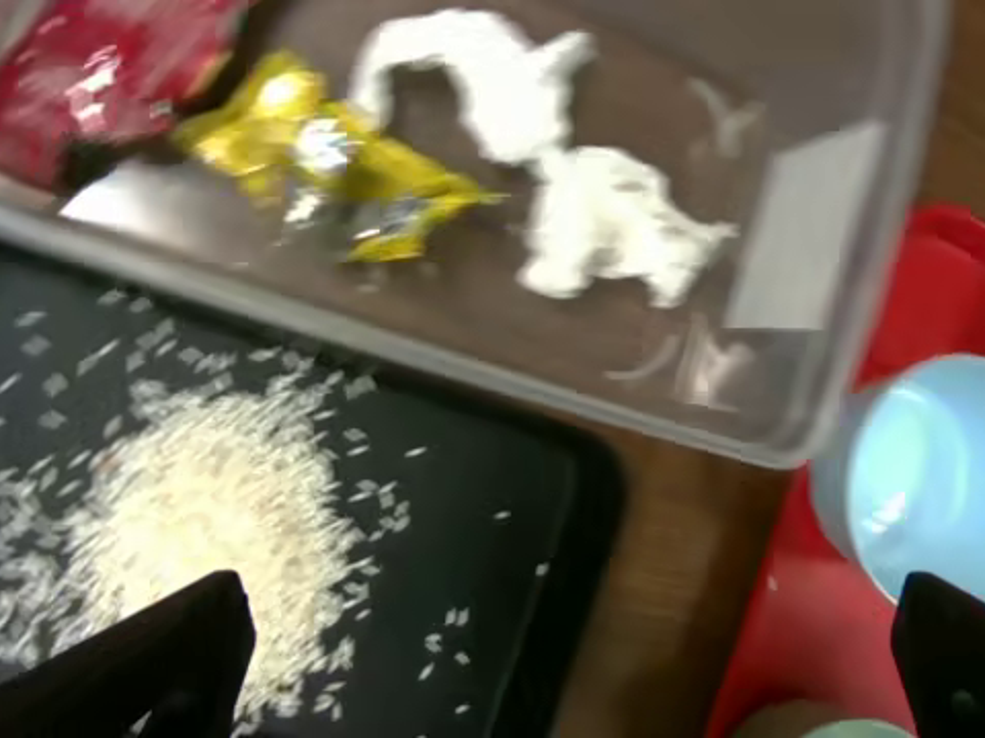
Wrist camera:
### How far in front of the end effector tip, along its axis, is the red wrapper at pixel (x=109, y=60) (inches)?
6.8

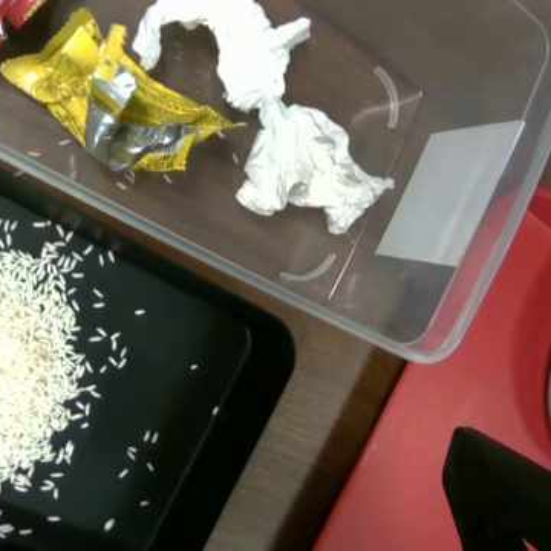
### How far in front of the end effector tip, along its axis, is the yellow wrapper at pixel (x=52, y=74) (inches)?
7.7

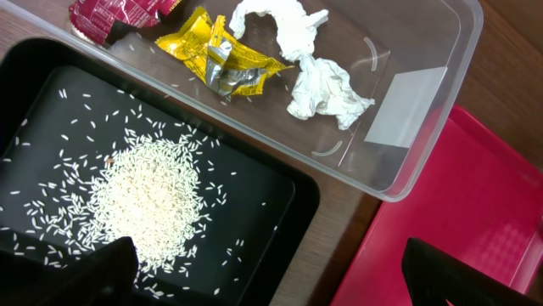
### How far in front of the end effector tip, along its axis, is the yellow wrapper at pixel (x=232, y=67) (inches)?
7.0

